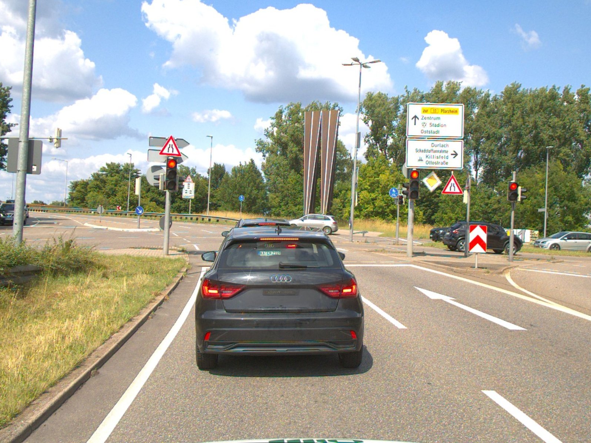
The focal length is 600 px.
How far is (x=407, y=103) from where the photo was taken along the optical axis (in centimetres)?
2381

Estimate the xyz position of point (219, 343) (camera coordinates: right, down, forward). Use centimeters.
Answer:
(-72, 110, 565)

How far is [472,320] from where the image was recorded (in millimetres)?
9198

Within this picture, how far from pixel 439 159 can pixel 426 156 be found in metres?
0.52

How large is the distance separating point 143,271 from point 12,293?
569 cm

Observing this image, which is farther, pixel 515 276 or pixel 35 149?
pixel 515 276

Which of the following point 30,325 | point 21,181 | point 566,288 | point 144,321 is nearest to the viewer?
point 30,325

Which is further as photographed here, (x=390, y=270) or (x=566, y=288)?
(x=390, y=270)

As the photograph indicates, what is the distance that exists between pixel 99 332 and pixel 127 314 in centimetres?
117

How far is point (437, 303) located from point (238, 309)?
6131 mm

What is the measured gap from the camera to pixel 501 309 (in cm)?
1027

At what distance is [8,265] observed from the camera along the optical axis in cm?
888

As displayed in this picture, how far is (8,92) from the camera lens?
176ft

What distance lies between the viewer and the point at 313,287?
5719 mm

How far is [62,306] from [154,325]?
1.38 meters

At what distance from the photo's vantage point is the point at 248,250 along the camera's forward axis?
608 cm

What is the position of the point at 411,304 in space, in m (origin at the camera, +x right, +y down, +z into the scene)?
(2.04, 1.40, 10.56)

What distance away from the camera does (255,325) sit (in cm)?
561

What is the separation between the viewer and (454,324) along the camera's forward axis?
879cm

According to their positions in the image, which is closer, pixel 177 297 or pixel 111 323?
pixel 111 323

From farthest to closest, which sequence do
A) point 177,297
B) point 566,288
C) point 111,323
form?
1. point 566,288
2. point 177,297
3. point 111,323

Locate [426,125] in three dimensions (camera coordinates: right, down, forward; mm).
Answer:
(5171, -3616, 23669)

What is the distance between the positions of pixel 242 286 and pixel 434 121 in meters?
19.4
